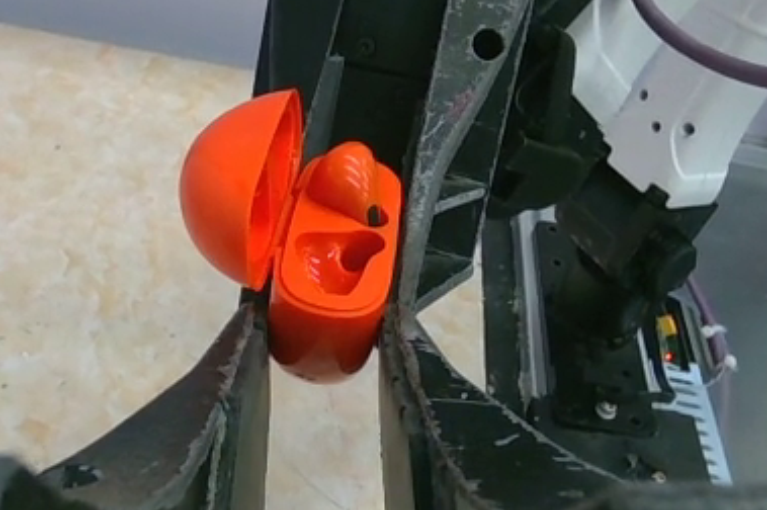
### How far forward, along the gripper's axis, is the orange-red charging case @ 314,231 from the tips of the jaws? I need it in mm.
8 millimetres more.

